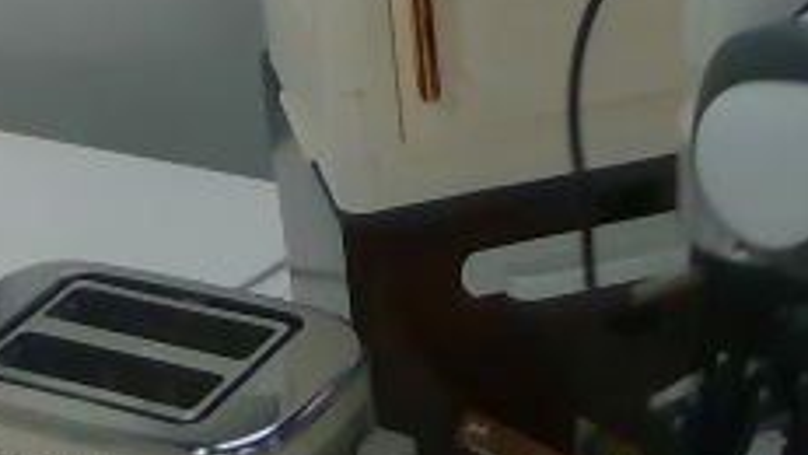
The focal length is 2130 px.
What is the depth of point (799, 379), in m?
1.030
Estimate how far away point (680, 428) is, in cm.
100.9
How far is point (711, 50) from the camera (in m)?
0.926
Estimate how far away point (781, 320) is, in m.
0.983
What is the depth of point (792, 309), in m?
0.981
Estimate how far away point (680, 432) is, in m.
1.010
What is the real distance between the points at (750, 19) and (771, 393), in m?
0.200
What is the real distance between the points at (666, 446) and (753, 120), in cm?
24.4
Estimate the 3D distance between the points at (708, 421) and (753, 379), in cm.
4.1
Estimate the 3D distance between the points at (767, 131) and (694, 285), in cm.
20.7
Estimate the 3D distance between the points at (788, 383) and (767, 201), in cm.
23.8
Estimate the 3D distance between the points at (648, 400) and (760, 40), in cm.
24.5
